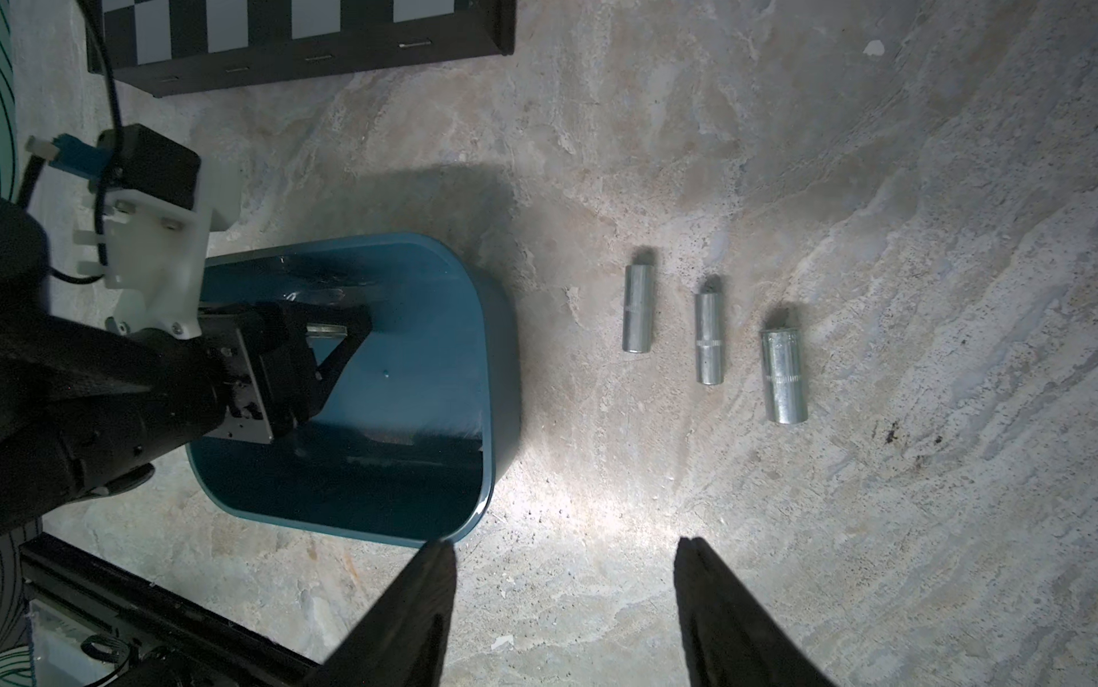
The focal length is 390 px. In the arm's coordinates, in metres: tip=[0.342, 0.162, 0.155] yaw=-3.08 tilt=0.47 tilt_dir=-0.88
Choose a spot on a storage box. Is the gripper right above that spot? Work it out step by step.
Storage box: at (416, 381)
Spot straight below the gripper: (628, 405)
Gap right in the picture ≈ -0.152 m
Gap up in the picture ≈ 0.004 m
Picture right, in the arm's axes = (cos(yaw), sin(yaw)) = (cos(-3.08), sin(-3.08)) = (-0.998, -0.062)
Picture up, in the arm's axes = (-sin(yaw), cos(yaw)) = (0.062, -0.998)
Move = gap right × picture right + gap up × picture up = -0.152 × (-0.998, -0.062) + 0.004 × (0.062, -0.998) = (0.152, 0.005) m
Goal = tip + move = (0.342, 0.162) + (0.152, 0.005) = (0.494, 0.167) m
Distance to move = √(0.152² + 0.005²) = 0.152 m
Lined up (within 0.02 m)? 0.152 ≥ 0.02, so no
